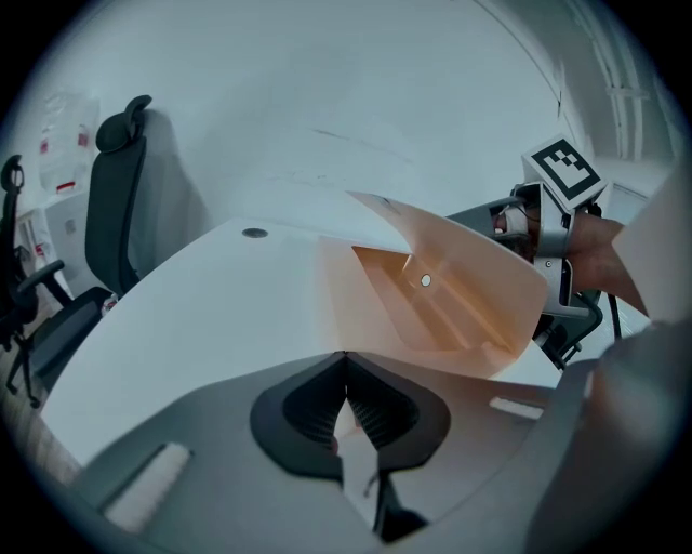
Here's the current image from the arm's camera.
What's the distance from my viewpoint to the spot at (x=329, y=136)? 39.4 centimetres
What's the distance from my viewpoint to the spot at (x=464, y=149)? 44.1 centimetres
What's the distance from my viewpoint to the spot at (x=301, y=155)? 41.0 centimetres
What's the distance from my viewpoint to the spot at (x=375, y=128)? 39.3 centimetres
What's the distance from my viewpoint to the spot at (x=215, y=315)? 16.6 centimetres
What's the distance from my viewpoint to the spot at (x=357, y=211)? 52.1 centimetres
